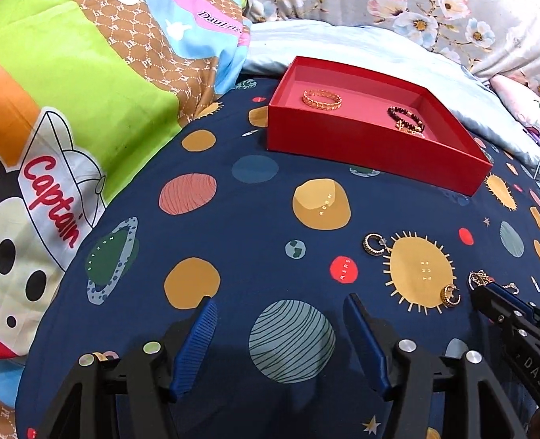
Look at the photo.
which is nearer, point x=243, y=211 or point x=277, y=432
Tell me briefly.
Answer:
Between point x=243, y=211 and point x=277, y=432, the one more in the foreground is point x=277, y=432.
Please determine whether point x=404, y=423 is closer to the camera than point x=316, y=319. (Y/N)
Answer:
Y
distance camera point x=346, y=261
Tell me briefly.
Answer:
Measured from the camera, point x=346, y=261 is 15.6 cm away.
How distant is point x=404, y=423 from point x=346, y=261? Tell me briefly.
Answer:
Taking depth into account, point x=346, y=261 and point x=404, y=423 are 12.3 cm apart.
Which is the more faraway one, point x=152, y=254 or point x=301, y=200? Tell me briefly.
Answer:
Between point x=152, y=254 and point x=301, y=200, the object deeper in the scene is point x=301, y=200.
